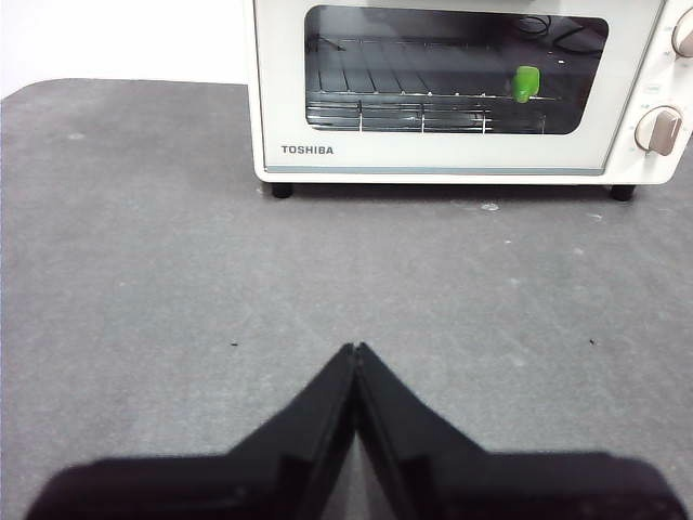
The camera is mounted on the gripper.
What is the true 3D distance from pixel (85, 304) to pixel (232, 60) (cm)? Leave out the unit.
50.6
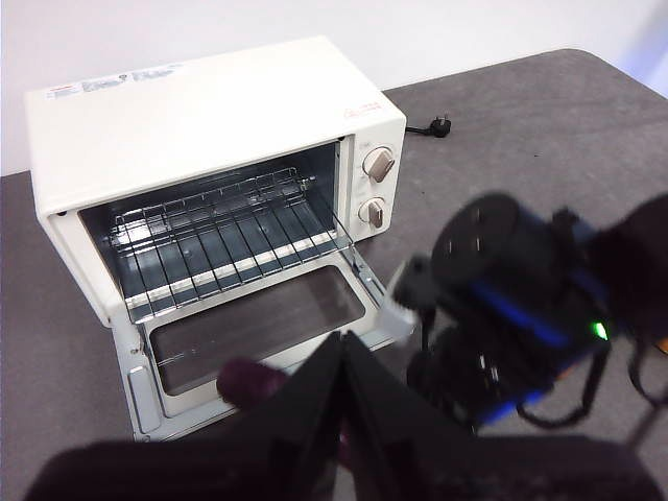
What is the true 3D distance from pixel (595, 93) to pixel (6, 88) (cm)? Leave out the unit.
101.0
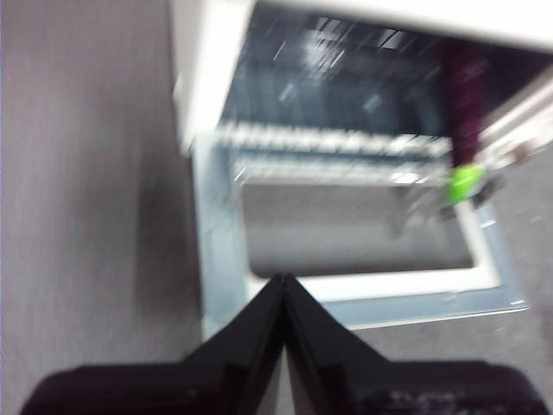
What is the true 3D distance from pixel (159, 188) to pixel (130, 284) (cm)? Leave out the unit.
8.5
